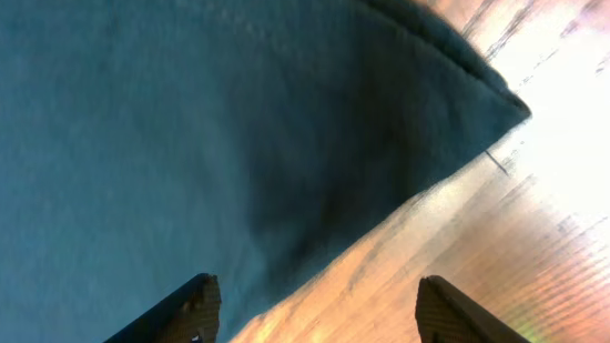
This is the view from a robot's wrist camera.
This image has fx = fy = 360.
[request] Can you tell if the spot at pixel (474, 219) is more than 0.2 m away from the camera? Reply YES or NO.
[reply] NO
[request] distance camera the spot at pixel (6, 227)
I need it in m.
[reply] 0.142 m
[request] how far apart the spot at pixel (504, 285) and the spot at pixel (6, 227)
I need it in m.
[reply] 0.184 m
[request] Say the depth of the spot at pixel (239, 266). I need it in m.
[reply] 0.133 m
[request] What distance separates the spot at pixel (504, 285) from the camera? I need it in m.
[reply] 0.118 m
